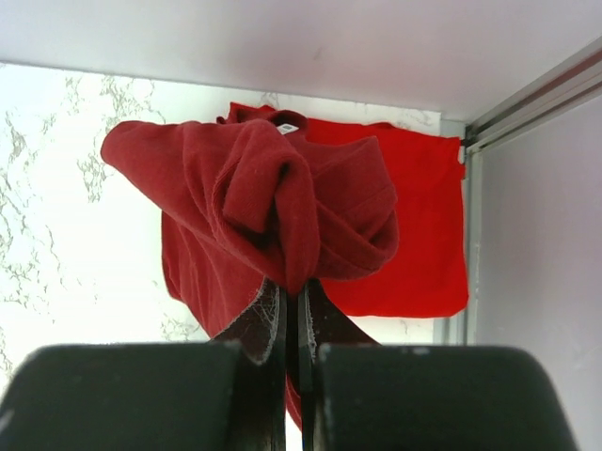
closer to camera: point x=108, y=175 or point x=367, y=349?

Point x=367, y=349.

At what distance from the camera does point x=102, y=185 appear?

37.5 cm.

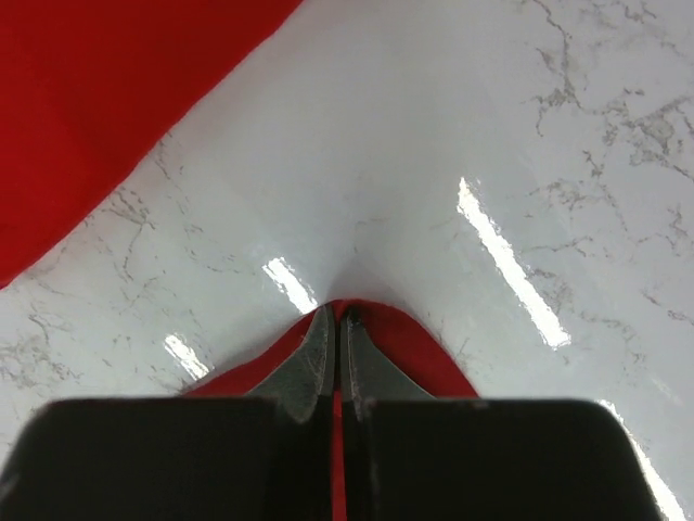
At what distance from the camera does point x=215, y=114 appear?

13.7 cm.

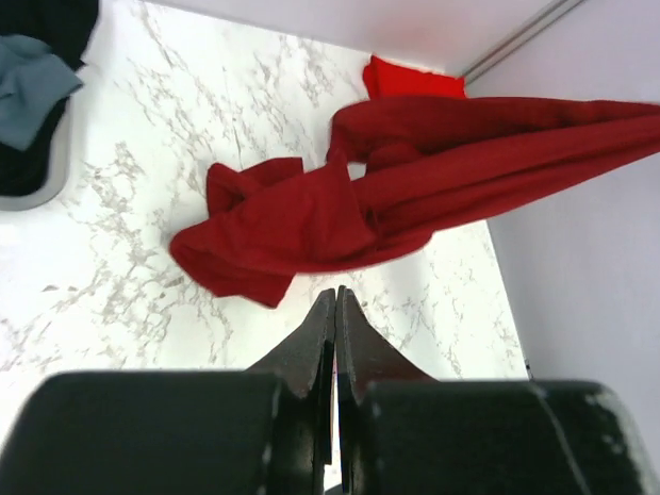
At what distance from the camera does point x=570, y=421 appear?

3.1 cm.

